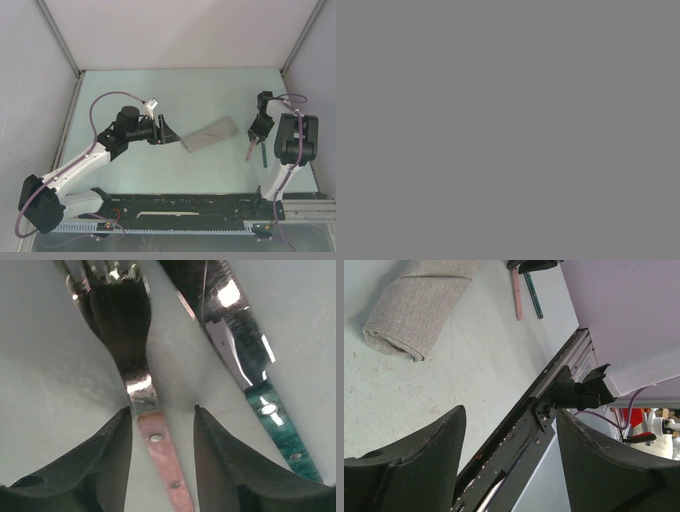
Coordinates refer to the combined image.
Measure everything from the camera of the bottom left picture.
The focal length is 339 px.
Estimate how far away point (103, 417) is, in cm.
15.3
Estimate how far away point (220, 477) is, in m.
0.077
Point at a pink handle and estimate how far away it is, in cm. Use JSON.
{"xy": [167, 467], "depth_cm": 16.9}
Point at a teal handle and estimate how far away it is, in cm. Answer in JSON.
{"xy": [280, 428], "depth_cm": 16.2}
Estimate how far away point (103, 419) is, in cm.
15.3
